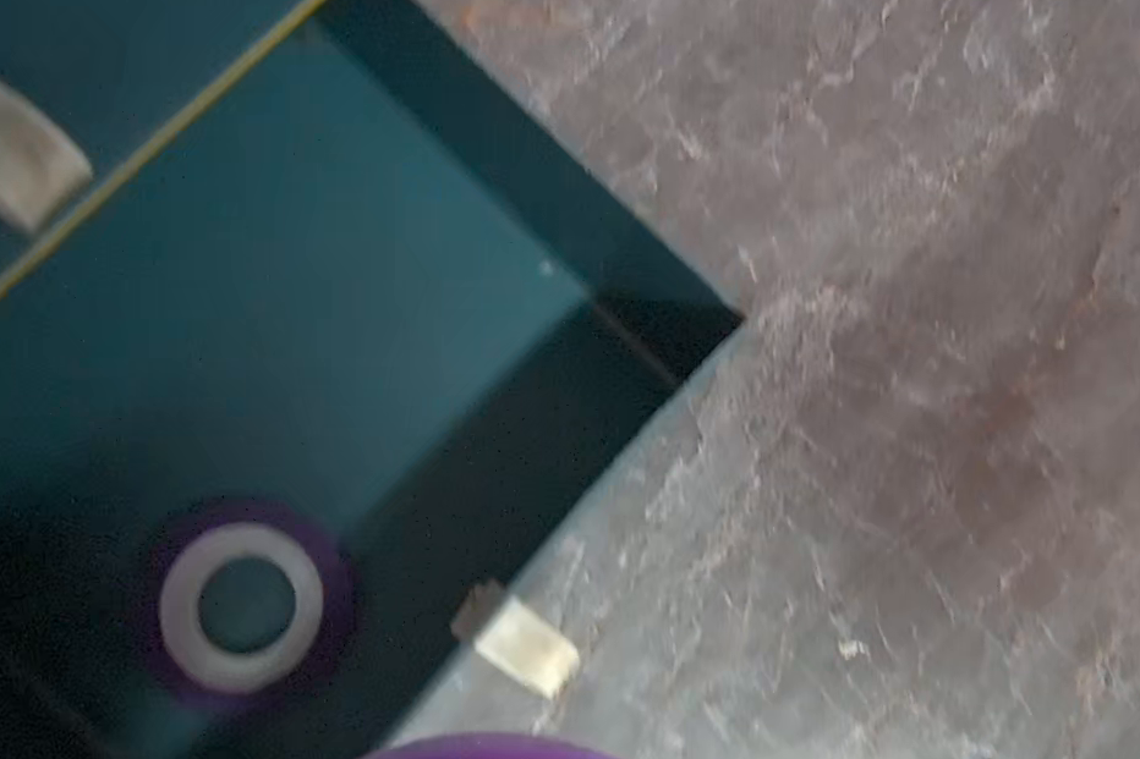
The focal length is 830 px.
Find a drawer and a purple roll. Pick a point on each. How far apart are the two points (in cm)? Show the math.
Drawer: at (362, 320), depth: about 24.3 cm
Purple roll: at (231, 529), depth: about 22.4 cm
Gap in the image plane: about 6.3 cm
Depth gap = 24.3 - 22.4 = 1.9 cm
Total distance = sqrt(gap in the image plane^2 + depth gap^2) = sqrt(6.3^2 + 1.9^2) = 6.6 cm
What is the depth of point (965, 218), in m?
0.29
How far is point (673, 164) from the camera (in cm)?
27.4
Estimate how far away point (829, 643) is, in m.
0.26
